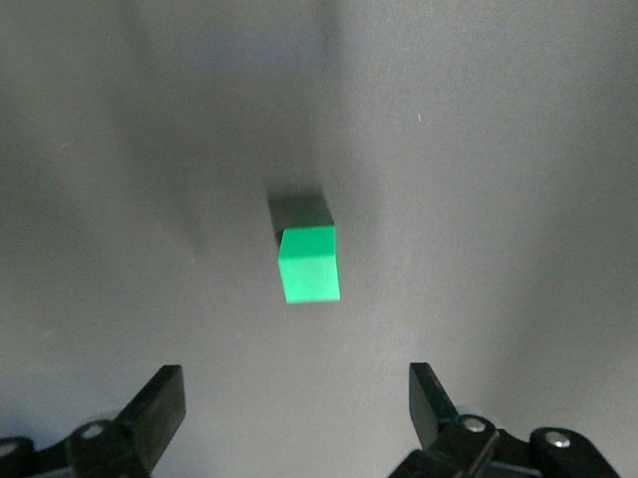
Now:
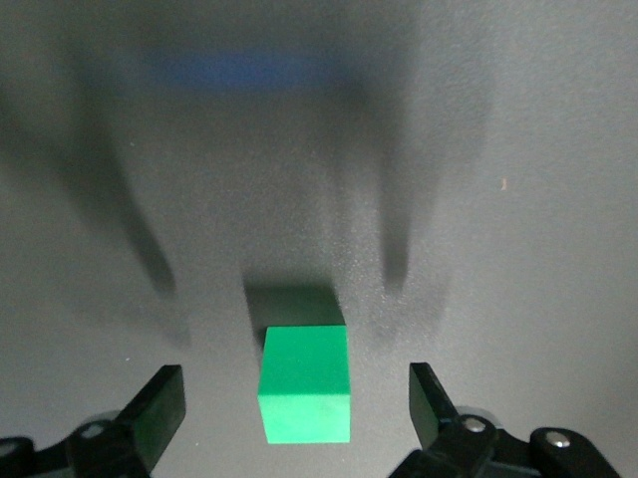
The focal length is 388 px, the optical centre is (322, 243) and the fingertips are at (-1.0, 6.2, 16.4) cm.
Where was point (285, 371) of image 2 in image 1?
[295, 248]
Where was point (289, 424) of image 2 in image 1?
[299, 283]
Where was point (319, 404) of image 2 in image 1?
[317, 265]
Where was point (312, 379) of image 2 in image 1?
[312, 250]
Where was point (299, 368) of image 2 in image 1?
[304, 246]
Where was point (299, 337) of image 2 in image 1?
[304, 232]
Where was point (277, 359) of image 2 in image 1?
[290, 243]
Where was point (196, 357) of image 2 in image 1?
[235, 254]
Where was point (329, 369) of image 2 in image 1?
[323, 247]
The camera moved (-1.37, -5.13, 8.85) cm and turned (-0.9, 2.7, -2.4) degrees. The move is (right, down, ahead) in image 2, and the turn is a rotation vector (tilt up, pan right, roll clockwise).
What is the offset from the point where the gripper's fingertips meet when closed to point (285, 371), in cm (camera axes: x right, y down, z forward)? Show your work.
In image 1: (295, 248)
Lens distortion: small
With the camera's turn undone = (295, 248) rotated by (0.9, -2.7, 2.4) degrees = (277, 240)
Parallax in y = 240 − 371 = -131 px
Pixels from centre = 240 − 243 = -3 px
Depth = (focal length × move down − pixels from centre × move ahead) / parallax = (388 × (-5.13) − (-3) × 8.85) / (-131) = (-1990.44 − (-26.55)) / (-131) = -1963.89 / (-131) = 15.0 cm
Right of the camera = (x − centre x) × depth / focal length = (285 − 322) × 15.0 / 388 = -1.4 cm
Down from the camera = (y − centre y) × depth / focal length = (371 − 243) × 15.0 / 388 = 4.9 cm
From the fingertips = (right, down, depth) − fingertips = (-1.4, 4.9, 15.0) − (-1.0, 6.2, 16.4) = (-0.4, -1.3, -1.4) cm
Between the fingers? maybe
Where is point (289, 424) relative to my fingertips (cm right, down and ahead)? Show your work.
In image 1: (299, 283)
Lens distortion: small
With the camera's turn undone = (299, 283) rotated by (0.9, -2.7, 2.4) degrees = (279, 276)
Parallax in y = 276 − 424 = -148 px
Pixels from centre = 276 − 243 = 33 px
Depth = (focal length × move down − pixels from centre × move ahead) / parallax = (388 × (-5.13) − 33 × 8.85) / (-148) = (-1990.44 − 292.05) / (-148) = -2282.49 / (-148) = 15.4 cm
Right of the camera = (x − centre x) × depth / focal length = (289 − 322) × 15.4 / 388 = -1.3 cm
Down from the camera = (y − centre y) × depth / focal length = (424 − 243) × 15.4 / 388 = 7.2 cm
From the fingertips = (right, down, depth) − fingertips = (-1.3, 7.2, 15.4) − (-1.0, 6.2, 16.4) = (-0.3, 1.0, -1.0) cm
Between the fingers? yes
